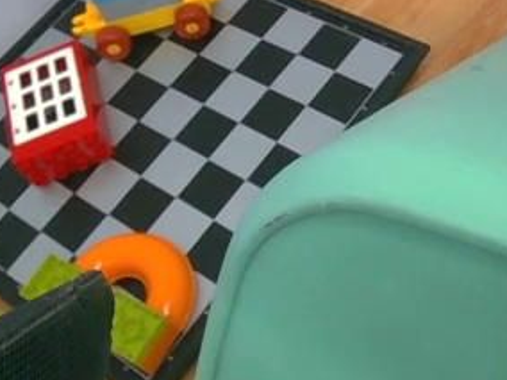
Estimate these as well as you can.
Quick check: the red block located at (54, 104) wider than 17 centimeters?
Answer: no
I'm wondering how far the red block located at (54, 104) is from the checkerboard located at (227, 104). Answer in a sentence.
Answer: The direct distance between the checkerboard located at (227, 104) and the red block located at (54, 104) works out to 12.4 centimeters.
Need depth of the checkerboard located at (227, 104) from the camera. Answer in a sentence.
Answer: From the viewpoint of this photo, the checkerboard located at (227, 104) is 56.8 centimeters away.
